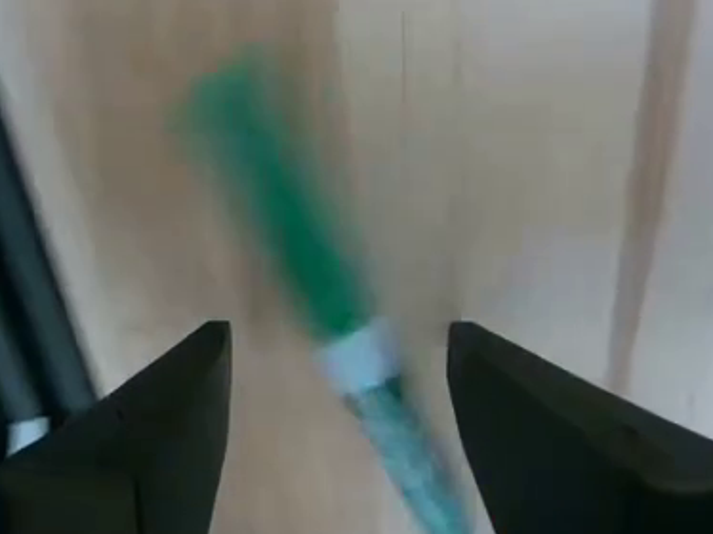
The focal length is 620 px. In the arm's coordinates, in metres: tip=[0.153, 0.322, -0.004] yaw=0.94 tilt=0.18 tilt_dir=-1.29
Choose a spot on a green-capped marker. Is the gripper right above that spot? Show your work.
Green-capped marker: pixel (326, 309)
Going straight down, the gripper lands at: (339, 339)
Offset right in the picture ≈ -0.003 m
Offset up in the picture ≈ 0.005 m
Picture right, in the arm's axes = (cos(yaw), sin(yaw)) = (cos(0.94), sin(0.94)) = (0.590, 0.808)
Picture up, in the arm's axes = (-sin(yaw), cos(yaw)) = (-0.808, 0.590)
Move = offset right × picture right + offset up × picture up = -0.003 × (0.590, 0.808) + 0.005 × (-0.808, 0.590) = (-0.006, 0.001) m
New position = tip + move = (0.153, 0.322) + (-0.006, 0.001) = (0.147, 0.323) m
Distance to move = √((-0.006)² + 0.001²) = 0.006 m
Lined up (within 0.02 m)? 0.006 < 0.02, so yes
